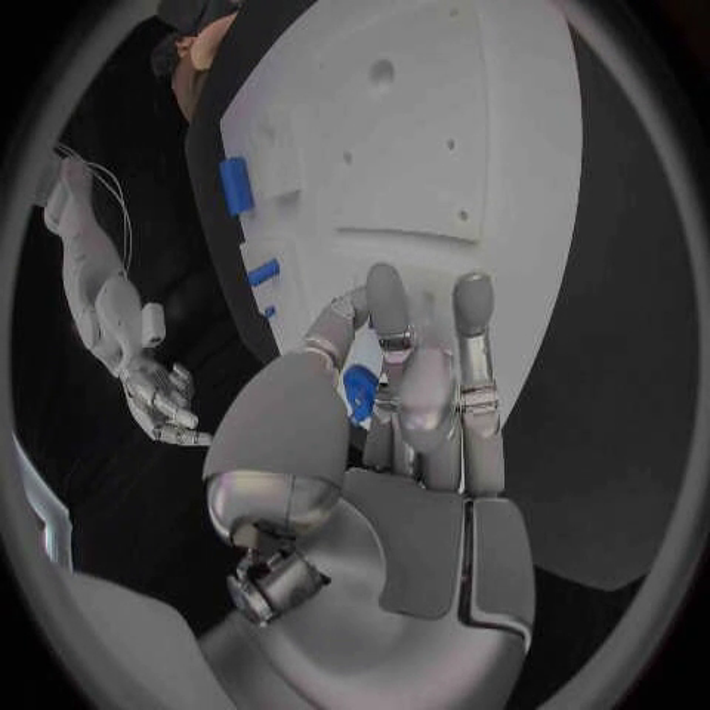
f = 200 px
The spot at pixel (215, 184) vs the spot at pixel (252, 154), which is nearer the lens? the spot at pixel (252, 154)
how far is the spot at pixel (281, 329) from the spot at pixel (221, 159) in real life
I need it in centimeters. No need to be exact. 25 cm
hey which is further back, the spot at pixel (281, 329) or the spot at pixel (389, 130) the spot at pixel (281, 329)
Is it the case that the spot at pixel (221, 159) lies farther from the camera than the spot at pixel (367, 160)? yes
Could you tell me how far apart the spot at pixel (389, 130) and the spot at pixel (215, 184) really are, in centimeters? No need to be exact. 34 cm
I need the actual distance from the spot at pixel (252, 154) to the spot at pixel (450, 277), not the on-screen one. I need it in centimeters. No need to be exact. 23 cm
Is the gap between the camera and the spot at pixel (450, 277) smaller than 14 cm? yes
